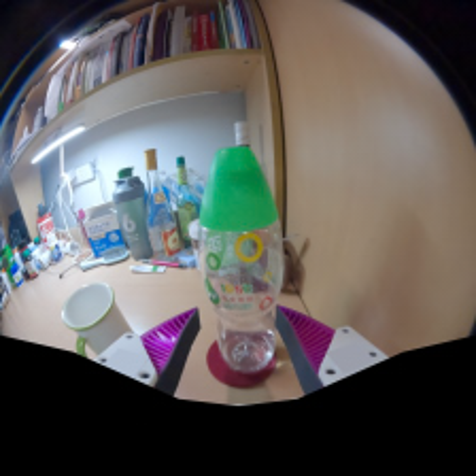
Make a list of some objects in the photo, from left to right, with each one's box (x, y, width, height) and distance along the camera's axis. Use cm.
gray shaker bottle: [113, 168, 40, 91]; 37.6 cm
clear bottle green cap: [117, 168, 17, 10]; 43.8 cm
green glass bottle: [176, 157, 22, 92]; 45.1 cm
clear bottle green cap: [200, 147, 78, 85]; 10.7 cm
red round coaster: [206, 340, 70, 47]; 20.0 cm

